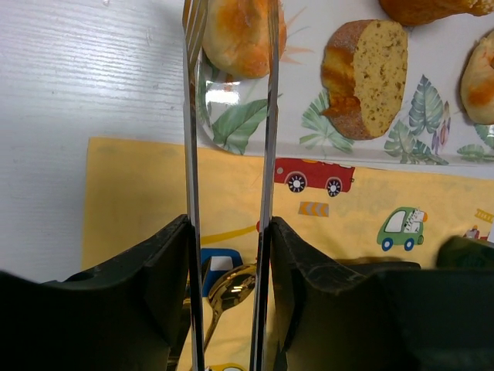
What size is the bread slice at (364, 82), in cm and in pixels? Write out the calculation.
True size: about 10.3 cm
Edges: (364, 20), (364, 139)
Size in pixels = 139 - 20 = 119 px
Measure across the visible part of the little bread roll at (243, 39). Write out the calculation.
True size: about 4.4 cm
Edges: (204, 39), (268, 39)
Size in pixels = 268 - 204 = 64 px
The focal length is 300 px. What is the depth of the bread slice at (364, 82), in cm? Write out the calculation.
Distance = focal length * true size / size in pixels = 300 * 10.3 / 119 = 26.0 cm
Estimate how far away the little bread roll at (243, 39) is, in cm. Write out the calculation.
Distance = focal length * true size / size in pixels = 300 * 4.4 / 64 = 20.6 cm
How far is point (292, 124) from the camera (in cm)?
27.7
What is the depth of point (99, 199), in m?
0.230
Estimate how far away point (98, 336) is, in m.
0.060
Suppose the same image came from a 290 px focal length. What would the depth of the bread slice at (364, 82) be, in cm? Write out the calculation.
Distance = focal length * true size / size in pixels = 290 * 10.3 / 119 = 25.1 cm
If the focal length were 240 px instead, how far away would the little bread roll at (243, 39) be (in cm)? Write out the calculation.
Distance = focal length * true size / size in pixels = 240 * 4.4 / 64 = 16.5 cm
